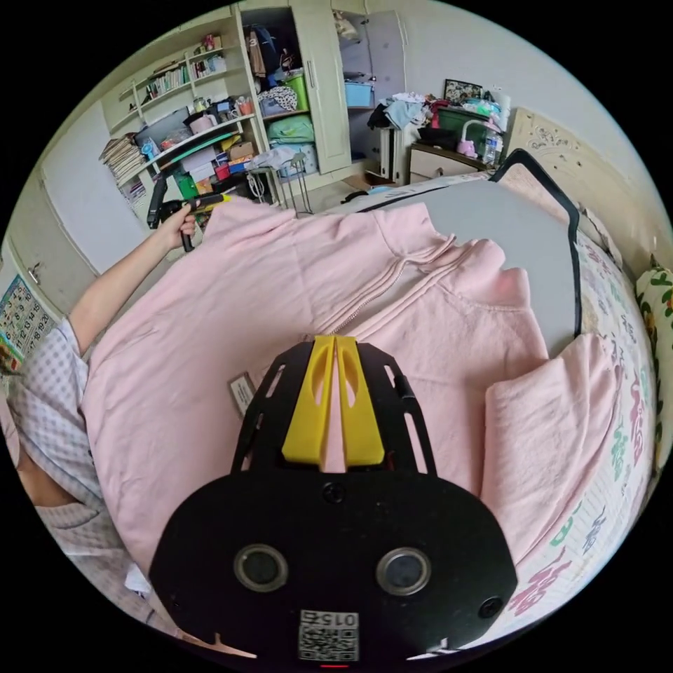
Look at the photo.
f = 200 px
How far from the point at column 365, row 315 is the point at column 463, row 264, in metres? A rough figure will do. roughly 0.15 metres
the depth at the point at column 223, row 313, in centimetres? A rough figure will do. Roughly 22 centimetres.
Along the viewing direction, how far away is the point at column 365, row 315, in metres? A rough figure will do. Its depth is about 0.19 metres.
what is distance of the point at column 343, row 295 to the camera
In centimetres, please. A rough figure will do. Its depth is about 21 centimetres.
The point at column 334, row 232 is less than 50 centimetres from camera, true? yes
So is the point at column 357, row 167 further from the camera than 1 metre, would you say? yes
